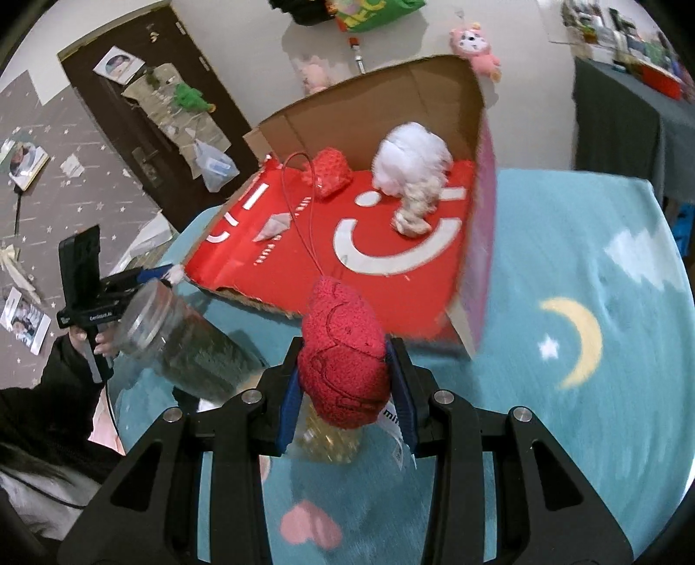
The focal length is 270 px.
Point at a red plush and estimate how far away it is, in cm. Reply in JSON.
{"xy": [343, 375], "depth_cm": 9.5}
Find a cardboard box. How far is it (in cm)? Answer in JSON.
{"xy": [351, 116], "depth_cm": 31.5}
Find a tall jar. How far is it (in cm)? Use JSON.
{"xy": [160, 330], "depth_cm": 13.0}
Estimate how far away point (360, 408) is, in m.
0.092
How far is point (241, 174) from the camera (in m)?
1.518
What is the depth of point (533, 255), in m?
0.178
